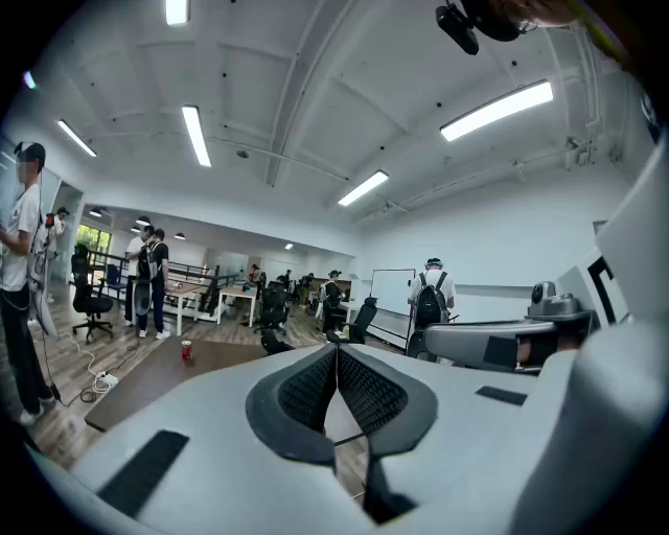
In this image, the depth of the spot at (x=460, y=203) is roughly 2.2 m.
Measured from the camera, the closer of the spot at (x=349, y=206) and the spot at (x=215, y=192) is the spot at (x=215, y=192).
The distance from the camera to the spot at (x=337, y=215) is 4.2 m.
